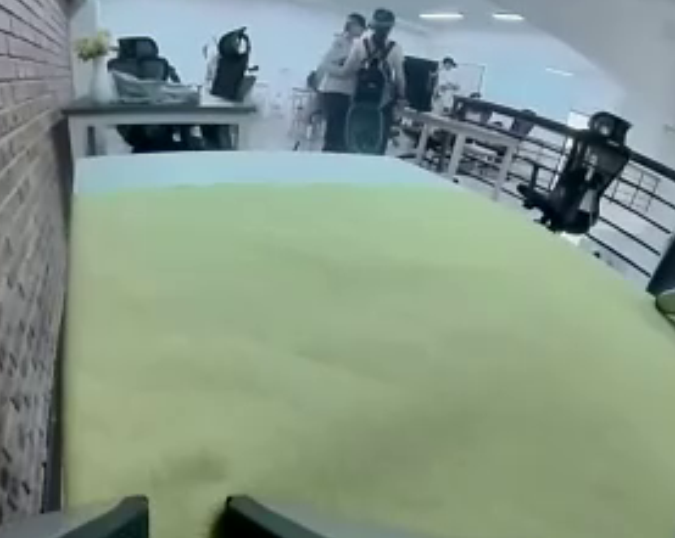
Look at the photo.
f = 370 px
What's the length of the vector from the surface at <45, 315> to the surface at <286, 71> in m? Just the number.
Answer: 6.79
How much distance separates the camera from the surface at <403, 149> in m? Just the number.
Answer: 5.26
What is the depth value of the surface at <45, 315> in m? Just the number.
Answer: 0.78
Is the surface at <79, 118> further away from the camera than the surface at <266, 66>? Answer yes or no.
Answer: no
Checking: how far is the surface at <257, 6> from my camera right now in m? Just the number.
Answer: 5.86
Roughly how much farther back than the surface at <23, 288> is the surface at <286, 71> in m? Just the number.
Answer: 5.87
